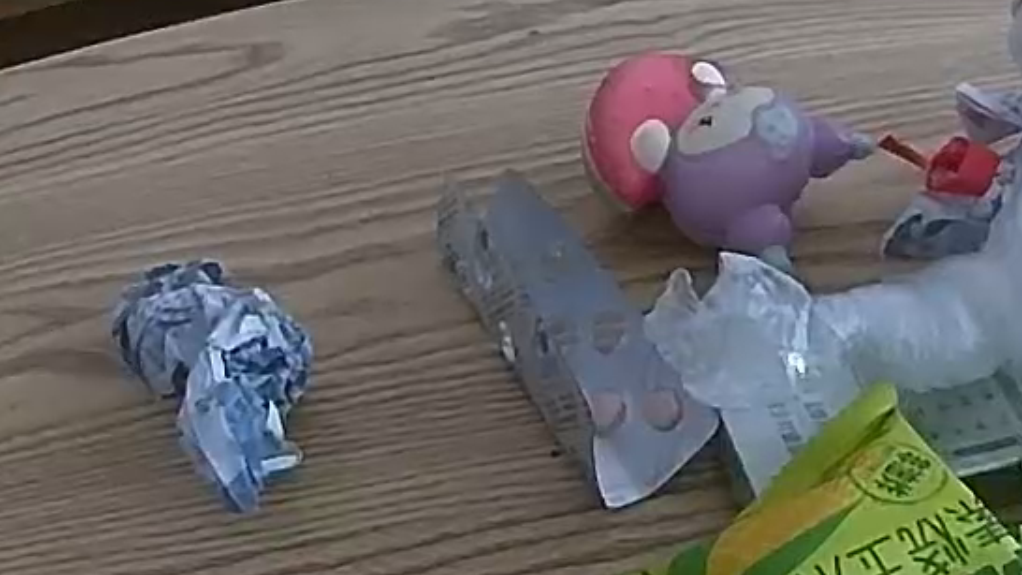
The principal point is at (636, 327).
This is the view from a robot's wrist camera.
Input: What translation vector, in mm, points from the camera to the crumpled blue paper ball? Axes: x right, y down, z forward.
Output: (-105, 19, 266)
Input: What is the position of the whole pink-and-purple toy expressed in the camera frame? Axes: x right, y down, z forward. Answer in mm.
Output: (20, -35, 316)
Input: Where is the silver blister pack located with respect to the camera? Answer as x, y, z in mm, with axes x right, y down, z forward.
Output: (-17, 12, 288)
